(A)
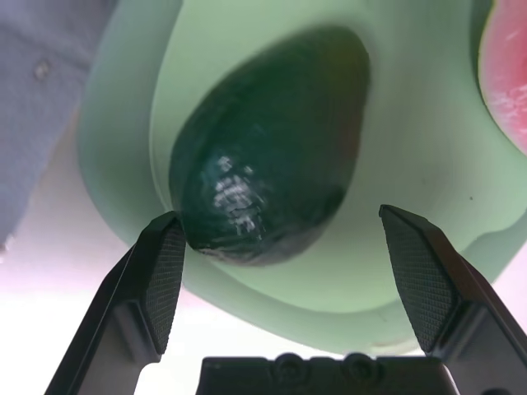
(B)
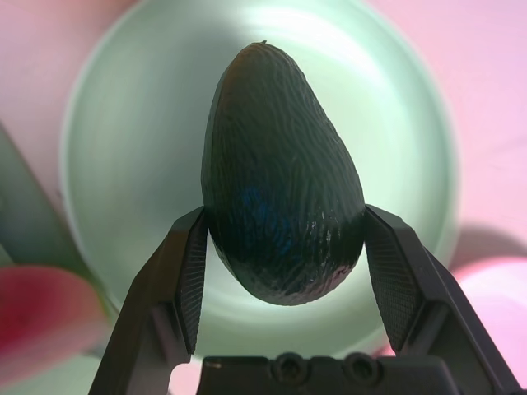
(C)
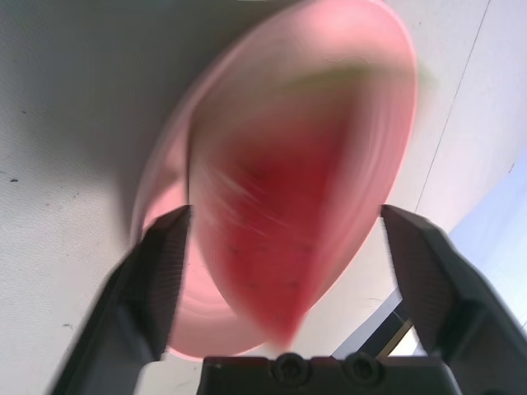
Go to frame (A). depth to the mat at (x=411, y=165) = 15.0cm
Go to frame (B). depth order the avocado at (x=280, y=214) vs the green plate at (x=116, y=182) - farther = The green plate
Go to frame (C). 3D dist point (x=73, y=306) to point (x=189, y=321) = 6.1cm
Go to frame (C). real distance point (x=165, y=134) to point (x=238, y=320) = 12.1cm
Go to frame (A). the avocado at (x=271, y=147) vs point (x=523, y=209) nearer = The avocado at (x=271, y=147)
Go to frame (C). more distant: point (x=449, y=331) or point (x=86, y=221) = Point (x=86, y=221)
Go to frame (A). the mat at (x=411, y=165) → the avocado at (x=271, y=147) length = 8.0cm
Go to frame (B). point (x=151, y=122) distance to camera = 15.8cm
